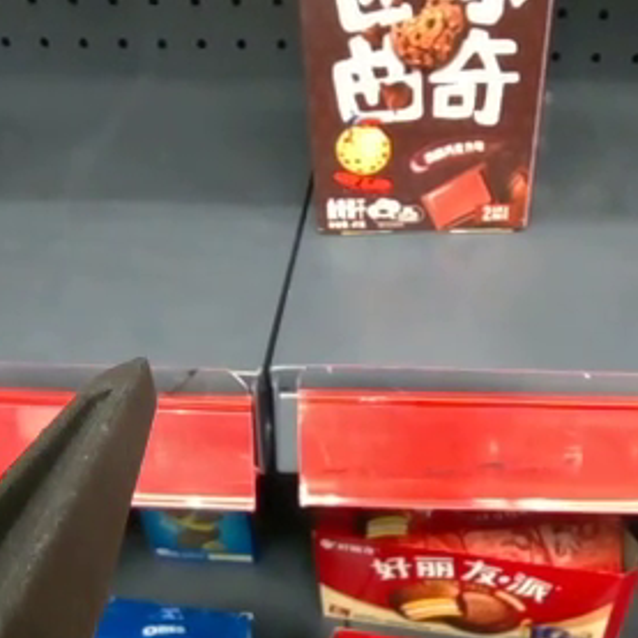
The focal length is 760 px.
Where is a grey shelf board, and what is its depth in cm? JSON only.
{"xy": [42, 222], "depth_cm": 34.5}
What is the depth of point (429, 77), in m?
0.304
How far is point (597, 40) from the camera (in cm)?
47.2
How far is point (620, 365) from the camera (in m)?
0.272
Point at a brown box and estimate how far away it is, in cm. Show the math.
Position in the image: (427, 63)
Endpoints: (309, 114), (537, 114)
Size in the image = 537 - 309 = 228 px
Actual size ≈ 9.5 cm
Depth = focal length * actual size / size in the image = 760 * 9.5 / 228 = 31.7 cm
